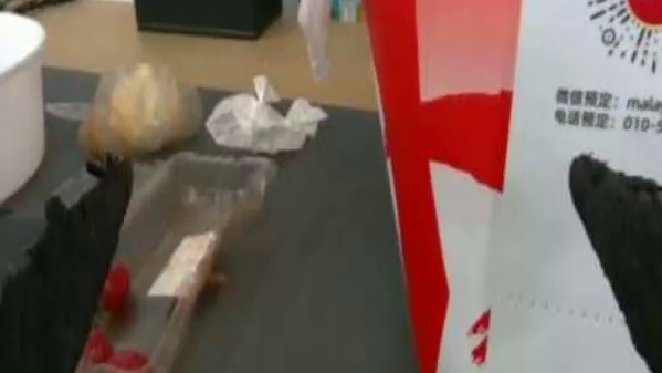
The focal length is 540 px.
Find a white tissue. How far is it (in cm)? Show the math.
Position in the image: (244, 122)
Edge pixels: (222, 99), (303, 144)
Size in the image = √((303 - 222)² + (144 - 99)²) = 93 px
Physical size ≈ 8.5 cm
Distance = focal length × physical size / size in the image = 540 × 8.5 / 93 = 49.4 cm
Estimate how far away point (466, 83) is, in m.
0.219
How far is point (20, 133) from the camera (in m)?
0.478
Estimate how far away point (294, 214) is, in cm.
44.5
